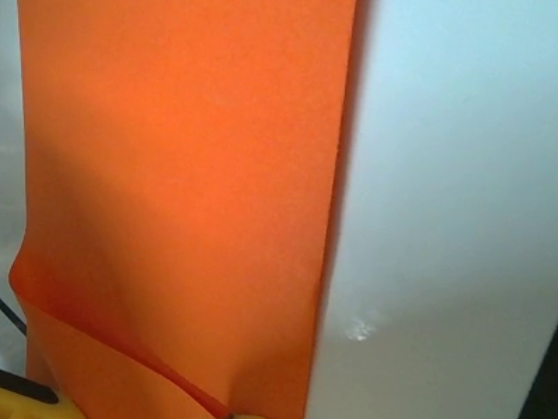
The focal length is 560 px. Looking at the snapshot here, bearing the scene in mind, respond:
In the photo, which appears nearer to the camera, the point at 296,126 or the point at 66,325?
the point at 296,126

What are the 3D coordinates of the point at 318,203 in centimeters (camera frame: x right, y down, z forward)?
(0.5, -0.1, 7.7)

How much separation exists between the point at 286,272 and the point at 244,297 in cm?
1.0

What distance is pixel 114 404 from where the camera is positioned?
0.376ft

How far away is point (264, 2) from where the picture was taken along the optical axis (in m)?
0.079

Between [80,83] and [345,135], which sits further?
[80,83]

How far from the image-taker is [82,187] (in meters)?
0.118

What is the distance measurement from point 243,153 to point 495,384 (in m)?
0.046

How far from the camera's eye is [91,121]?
11.2cm

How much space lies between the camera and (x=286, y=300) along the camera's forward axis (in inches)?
3.27

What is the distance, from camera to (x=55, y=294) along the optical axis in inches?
5.12

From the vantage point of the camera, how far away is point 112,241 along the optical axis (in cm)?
11.3

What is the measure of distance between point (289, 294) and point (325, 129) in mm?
25

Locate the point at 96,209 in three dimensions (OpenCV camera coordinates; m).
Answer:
(-0.039, 0.000, 0.115)

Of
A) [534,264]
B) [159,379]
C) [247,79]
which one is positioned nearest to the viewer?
[534,264]

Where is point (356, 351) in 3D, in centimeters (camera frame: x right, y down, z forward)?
(1.1, 1.9, 7.6)

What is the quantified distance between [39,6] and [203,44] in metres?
0.056

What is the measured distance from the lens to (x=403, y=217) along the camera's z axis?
0.227ft

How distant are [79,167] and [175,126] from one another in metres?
0.035

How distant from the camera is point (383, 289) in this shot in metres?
0.072

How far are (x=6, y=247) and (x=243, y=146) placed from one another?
101mm

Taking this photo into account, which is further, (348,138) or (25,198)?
(25,198)

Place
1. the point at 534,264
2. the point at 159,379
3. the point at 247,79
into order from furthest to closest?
1. the point at 159,379
2. the point at 247,79
3. the point at 534,264
